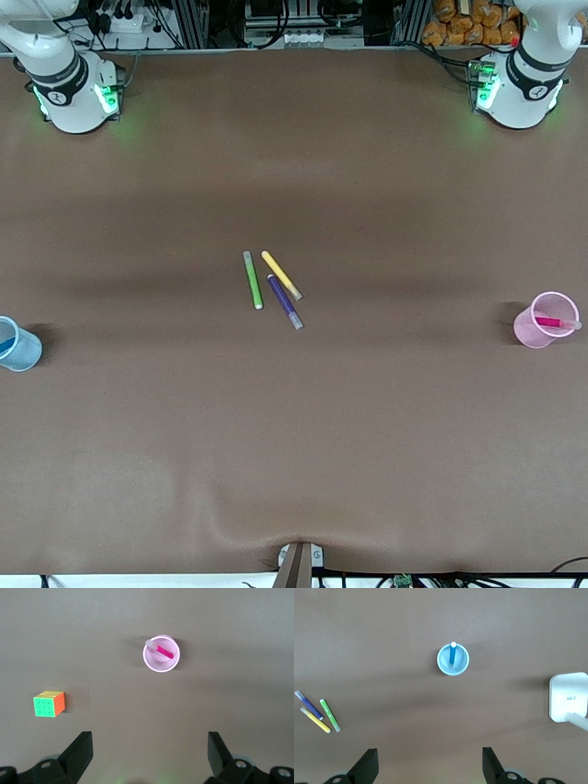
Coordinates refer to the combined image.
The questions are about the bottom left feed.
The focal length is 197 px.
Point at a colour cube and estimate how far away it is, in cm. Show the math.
Pixel: (49, 704)
Edges: (49, 691), (49, 717)
Span in the image = 717 - 691 = 26 px
Actual span ≈ 8.1 cm
Distance = focal length × actual span / span in the image = 197 × 8.1 / 26 = 61.4 cm
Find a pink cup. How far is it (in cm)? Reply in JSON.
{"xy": [152, 664], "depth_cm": 51.8}
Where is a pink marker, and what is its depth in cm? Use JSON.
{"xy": [164, 652], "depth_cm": 52.2}
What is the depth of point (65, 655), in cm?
59.1
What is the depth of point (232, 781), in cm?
8.7
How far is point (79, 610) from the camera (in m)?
0.558
